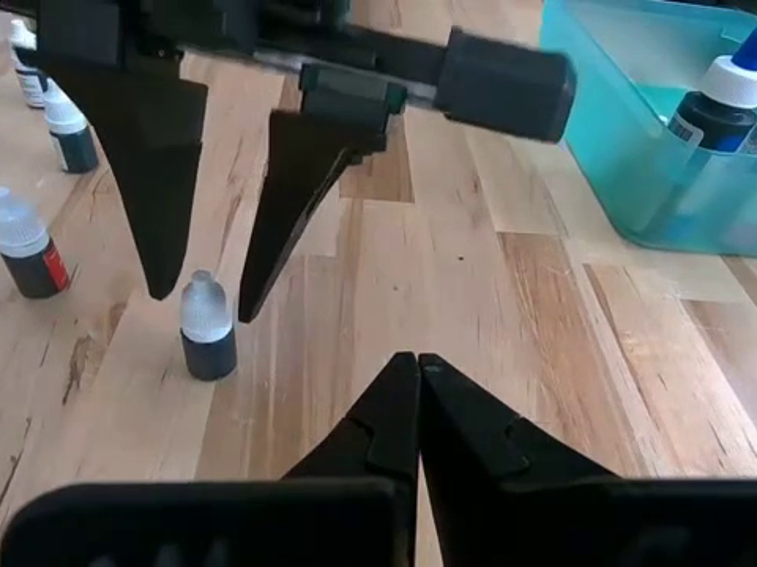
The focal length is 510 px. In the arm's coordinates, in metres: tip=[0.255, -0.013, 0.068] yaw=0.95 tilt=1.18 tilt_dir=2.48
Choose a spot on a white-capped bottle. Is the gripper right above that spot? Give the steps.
White-capped bottle: at (29, 93)
Spot straight below the gripper: (373, 526)
Offset right in the image ≈ -0.213 m
Offset up in the image ≈ 0.236 m
Image right, in the arm's axes = (cos(yaw), sin(yaw)) = (cos(0.95), sin(0.95)) = (0.582, 0.813)
Image up, in the arm's axes = (-sin(yaw), cos(yaw)) = (-0.813, 0.582)
Move = offset right × image right + offset up × image up = -0.213 × (0.582, 0.813) + 0.236 × (-0.813, 0.582) = (-0.316, -0.036) m
Goal = tip + move = (0.255, -0.013) + (-0.316, -0.036) = (-0.061, -0.049) m
Length of the move = √((-0.316)² + (-0.036)²) = 0.318 m
Lined up (within 0.02 m)? 0.318 ≥ 0.02, so no
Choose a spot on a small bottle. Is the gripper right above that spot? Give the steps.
Small bottle: at (29, 252)
Spot straight below the gripper: (373, 526)
Offset right in the image ≈ -0.138 m
Offset up in the image ≈ 0.085 m
Image right, in the arm's axes = (cos(yaw), sin(yaw)) = (cos(0.95), sin(0.95)) = (0.582, 0.813)
Image up, in the arm's axes = (-sin(yaw), cos(yaw)) = (-0.813, 0.582)
Move = offset right × image right + offset up × image up = -0.138 × (0.582, 0.813) + 0.085 × (-0.813, 0.582) = (-0.149, -0.063) m
Goal = tip + move = (0.255, -0.013) + (-0.149, -0.063) = (0.106, -0.076) m
Length of the move = √((-0.149)² + (-0.063)²) = 0.162 m
Lined up (within 0.02 m)? 0.162 ≥ 0.02, so no
